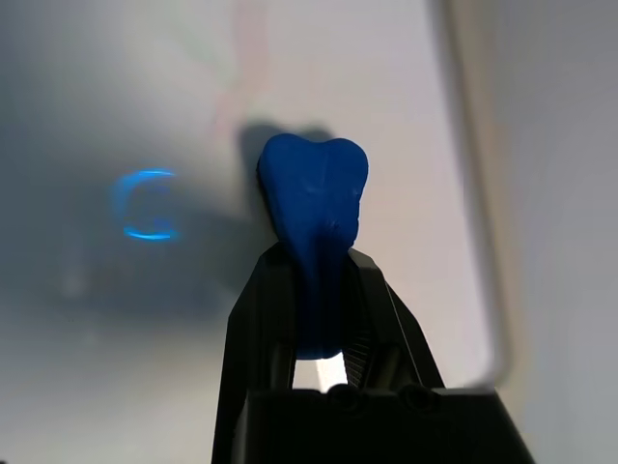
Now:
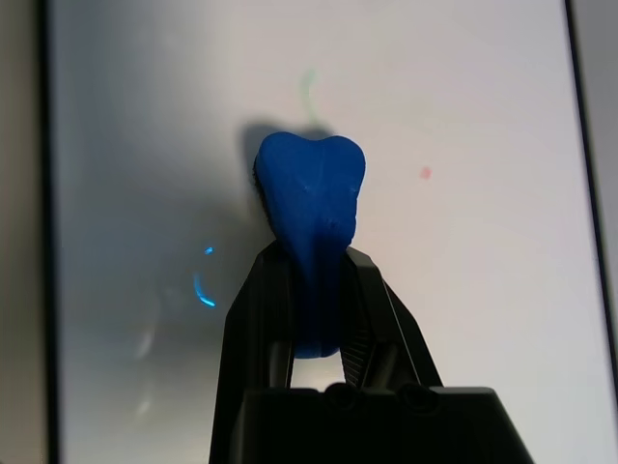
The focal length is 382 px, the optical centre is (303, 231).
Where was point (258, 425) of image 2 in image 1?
on the gripper
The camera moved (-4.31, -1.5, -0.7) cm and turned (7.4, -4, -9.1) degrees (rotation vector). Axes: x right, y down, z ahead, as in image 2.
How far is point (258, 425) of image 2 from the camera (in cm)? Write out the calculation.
In image 1: it moves with the camera, so can't triangulate
Estimated depth ~ 6.1 cm
